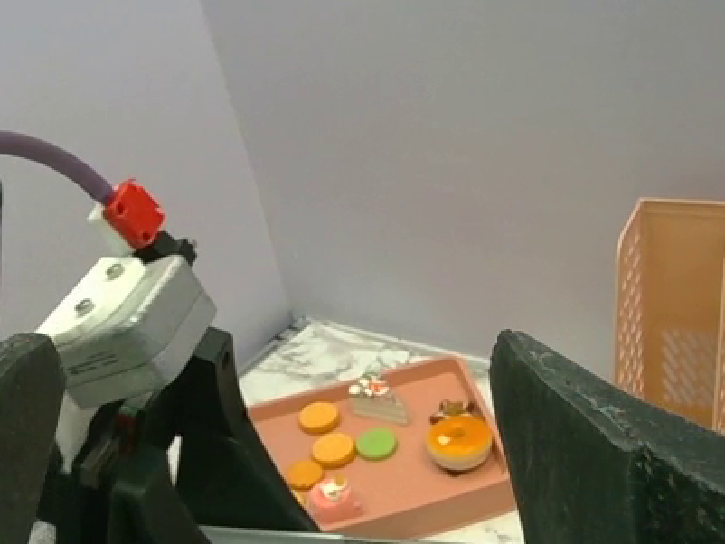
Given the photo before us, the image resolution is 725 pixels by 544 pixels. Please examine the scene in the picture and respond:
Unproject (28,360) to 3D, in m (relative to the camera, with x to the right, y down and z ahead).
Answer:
(-0.056, 0.015, 0.128)

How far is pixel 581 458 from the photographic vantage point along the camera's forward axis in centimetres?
10.5

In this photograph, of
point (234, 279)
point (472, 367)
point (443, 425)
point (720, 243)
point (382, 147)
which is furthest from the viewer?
point (234, 279)

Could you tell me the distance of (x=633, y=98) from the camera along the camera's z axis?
28.86 inches

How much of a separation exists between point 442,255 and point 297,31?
322mm

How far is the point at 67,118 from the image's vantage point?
873mm

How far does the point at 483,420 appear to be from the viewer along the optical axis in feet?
2.832

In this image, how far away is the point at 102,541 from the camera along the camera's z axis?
277mm

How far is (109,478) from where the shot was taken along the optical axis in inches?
10.09

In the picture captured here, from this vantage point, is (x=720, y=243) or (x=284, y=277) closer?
(x=720, y=243)

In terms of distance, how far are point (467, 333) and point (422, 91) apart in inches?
12.57

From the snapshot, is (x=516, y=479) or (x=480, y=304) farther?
(x=480, y=304)

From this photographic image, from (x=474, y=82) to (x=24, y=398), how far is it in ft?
2.458

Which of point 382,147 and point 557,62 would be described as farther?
point 382,147

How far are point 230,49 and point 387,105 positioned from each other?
0.821ft

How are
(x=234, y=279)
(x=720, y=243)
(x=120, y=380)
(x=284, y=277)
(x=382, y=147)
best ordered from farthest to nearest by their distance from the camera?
(x=284, y=277) → (x=234, y=279) → (x=382, y=147) → (x=720, y=243) → (x=120, y=380)

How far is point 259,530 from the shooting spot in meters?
0.331

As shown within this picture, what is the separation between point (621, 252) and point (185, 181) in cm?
57.7

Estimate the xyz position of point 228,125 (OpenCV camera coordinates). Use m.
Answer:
(-0.186, -0.202, 1.065)

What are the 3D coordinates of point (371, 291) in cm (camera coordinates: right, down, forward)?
(1.0, 2.7, 108.2)

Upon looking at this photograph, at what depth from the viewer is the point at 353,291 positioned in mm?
1107

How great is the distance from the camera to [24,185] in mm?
843

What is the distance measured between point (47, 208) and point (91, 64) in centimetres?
17.6
